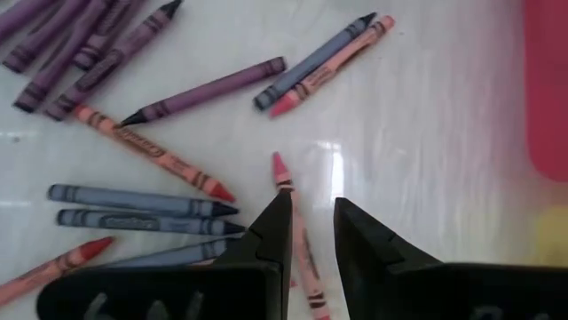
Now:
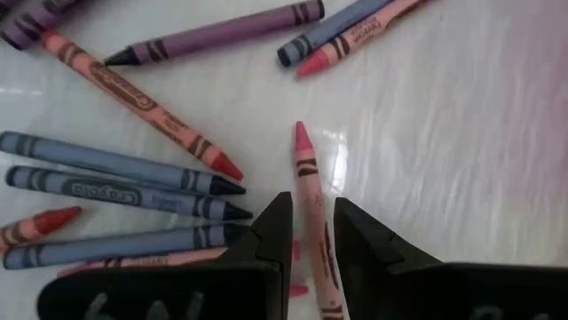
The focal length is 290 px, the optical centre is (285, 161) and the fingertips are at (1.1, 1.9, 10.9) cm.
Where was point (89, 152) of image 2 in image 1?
[116, 194]
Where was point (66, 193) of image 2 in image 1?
[102, 226]
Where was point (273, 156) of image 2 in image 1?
[258, 182]
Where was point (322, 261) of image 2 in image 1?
[305, 258]
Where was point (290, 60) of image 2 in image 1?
[262, 106]
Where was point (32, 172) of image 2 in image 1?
[76, 213]
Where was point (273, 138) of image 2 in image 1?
[257, 167]
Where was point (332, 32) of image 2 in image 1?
[293, 81]
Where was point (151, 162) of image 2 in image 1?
[163, 196]
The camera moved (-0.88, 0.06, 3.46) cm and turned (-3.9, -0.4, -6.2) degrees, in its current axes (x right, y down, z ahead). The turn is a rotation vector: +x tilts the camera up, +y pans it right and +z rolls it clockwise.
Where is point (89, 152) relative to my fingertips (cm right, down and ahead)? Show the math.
Match in image 1: (116, 194)
Lens distortion: small
With the camera's turn undone = (116, 194) rotated by (3.9, 0.4, 6.2) degrees = (118, 156)
Parallax in x = 118 - 89 = 29 px
Pixels from centre = 118 - 285 = -167 px
Depth = (focal length * move right - pixels from centre * move ahead) / parallax = (290 * (-0.88) - (-167) * 3.46) / 29 = (-255.2 - (-577.82)) / 29 = 322.62 / 29 = 11.1 cm
Right of the camera = (x - centre x) * depth / focal length = (89 - 285) * 11.1 / 290 = -7.5 cm
Down from the camera = (y - centre y) * depth / focal length = (152 - 161) * 11.1 / 290 = -0.3 cm
From the fingertips = (right, down, depth) - fingertips = (-7.5, -0.3, 11.1) - (1.1, 1.9, 10.9) = (-8.6, -2.2, 0.2) cm
Between the fingers? no
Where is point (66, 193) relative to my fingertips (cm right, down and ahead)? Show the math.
Match in image 1: (102, 226)
Lens distortion: small
With the camera's turn undone = (102, 226) rotated by (3.9, 0.4, 6.2) degrees = (102, 186)
Parallax in x = 102 - 66 = 36 px
Pixels from centre = 102 - 285 = -183 px
Depth = (focal length * move right - pixels from centre * move ahead) / parallax = (290 * (-0.88) - (-183) * 3.46) / 36 = (-255.2 - (-633.18)) / 36 = 377.98 / 36 = 10.5 cm
Right of the camera ~ -8.1 cm
Down from the camera ~ 1.2 cm
From the fingertips = (right, down, depth) - fingertips = (-8.1, 1.2, 10.5) - (1.1, 1.9, 10.9) = (-9.2, -0.7, -0.4) cm
Between the fingers? no
